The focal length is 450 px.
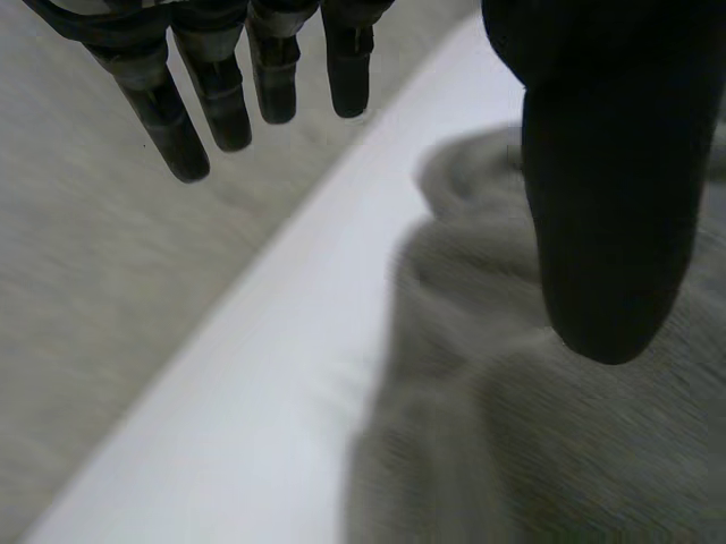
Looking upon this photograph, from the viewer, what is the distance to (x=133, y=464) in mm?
538

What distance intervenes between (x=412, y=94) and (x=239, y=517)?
2.374ft

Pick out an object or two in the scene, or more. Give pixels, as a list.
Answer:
- towel (556,453)

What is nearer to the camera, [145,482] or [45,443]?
[145,482]

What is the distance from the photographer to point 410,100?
79.5cm

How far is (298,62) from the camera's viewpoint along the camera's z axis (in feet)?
2.512

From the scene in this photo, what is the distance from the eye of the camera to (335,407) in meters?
0.367

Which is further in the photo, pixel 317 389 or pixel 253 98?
pixel 253 98

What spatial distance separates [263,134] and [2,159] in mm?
355

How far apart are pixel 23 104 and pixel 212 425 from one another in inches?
18.89

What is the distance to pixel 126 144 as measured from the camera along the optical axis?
63.6 cm

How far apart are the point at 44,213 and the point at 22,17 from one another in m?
0.245

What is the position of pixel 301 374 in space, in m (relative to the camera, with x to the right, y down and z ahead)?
(-0.061, 0.096, 0.431)

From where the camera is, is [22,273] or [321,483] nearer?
[321,483]

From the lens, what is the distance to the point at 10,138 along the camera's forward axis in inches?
22.21

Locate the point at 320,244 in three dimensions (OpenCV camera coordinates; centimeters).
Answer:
(-6.0, -4.4, 61.8)

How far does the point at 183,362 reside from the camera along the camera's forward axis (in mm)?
661

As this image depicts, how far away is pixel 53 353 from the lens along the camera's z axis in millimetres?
614
